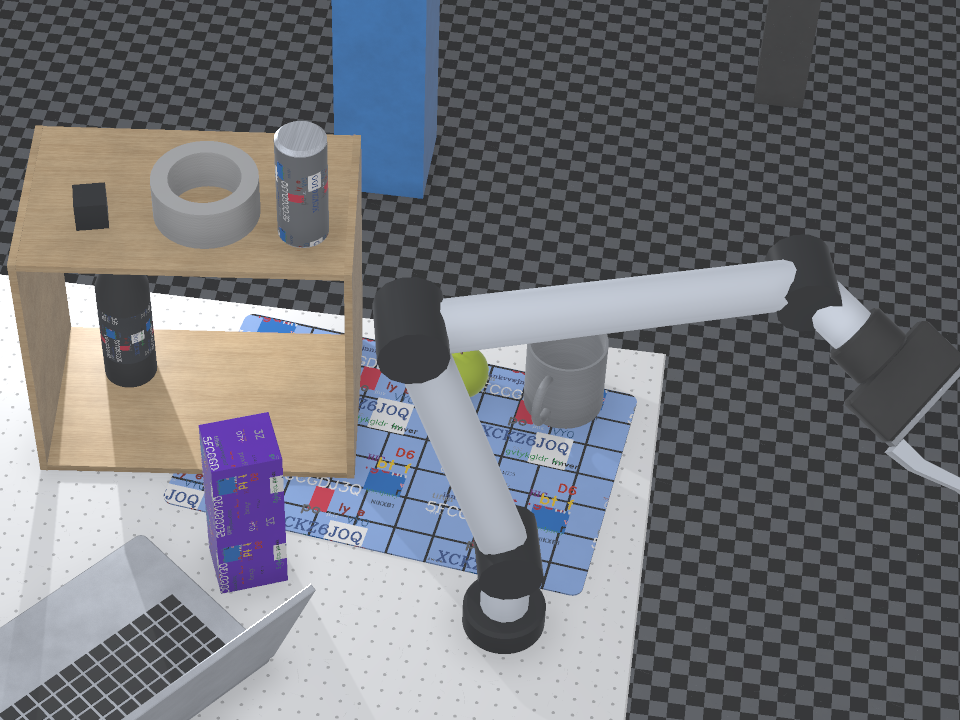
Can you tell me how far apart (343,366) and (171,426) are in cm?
21.4

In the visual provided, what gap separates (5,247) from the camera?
3.97 meters

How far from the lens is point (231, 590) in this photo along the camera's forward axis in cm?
253.3

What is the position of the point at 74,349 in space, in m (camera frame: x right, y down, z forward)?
(-0.471, -0.012, 2.752)

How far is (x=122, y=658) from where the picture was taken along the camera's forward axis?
2.46 m

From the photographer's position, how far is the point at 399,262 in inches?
156.58

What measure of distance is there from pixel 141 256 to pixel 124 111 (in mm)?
1850

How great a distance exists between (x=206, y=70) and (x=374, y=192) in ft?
1.47

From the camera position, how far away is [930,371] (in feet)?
7.84

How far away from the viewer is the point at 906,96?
14.128 feet

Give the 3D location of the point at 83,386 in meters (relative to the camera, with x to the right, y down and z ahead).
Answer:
(-0.455, 0.030, 2.714)

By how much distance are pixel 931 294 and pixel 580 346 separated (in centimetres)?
139.8

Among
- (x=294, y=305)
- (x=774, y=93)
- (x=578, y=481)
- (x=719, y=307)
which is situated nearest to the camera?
(x=719, y=307)

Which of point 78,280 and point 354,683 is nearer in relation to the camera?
point 354,683

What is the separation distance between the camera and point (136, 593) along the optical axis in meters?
2.52

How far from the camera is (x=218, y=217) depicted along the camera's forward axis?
7.866 ft

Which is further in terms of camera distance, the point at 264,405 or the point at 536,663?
the point at 264,405
